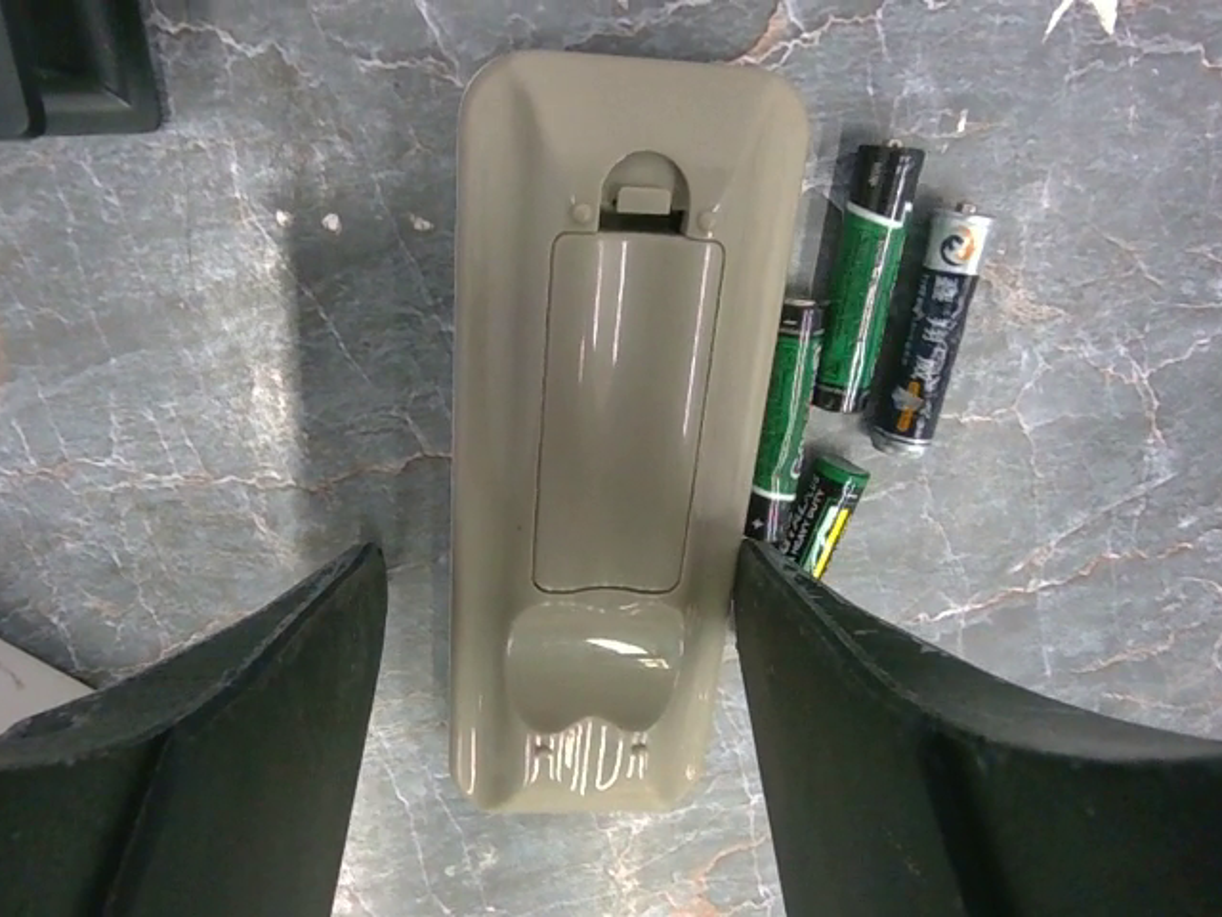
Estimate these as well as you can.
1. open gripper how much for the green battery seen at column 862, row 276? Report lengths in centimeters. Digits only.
1.0
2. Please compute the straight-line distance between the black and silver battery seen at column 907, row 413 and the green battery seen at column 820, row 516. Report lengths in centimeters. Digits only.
2.3
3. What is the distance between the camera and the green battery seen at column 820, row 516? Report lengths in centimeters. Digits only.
14.7
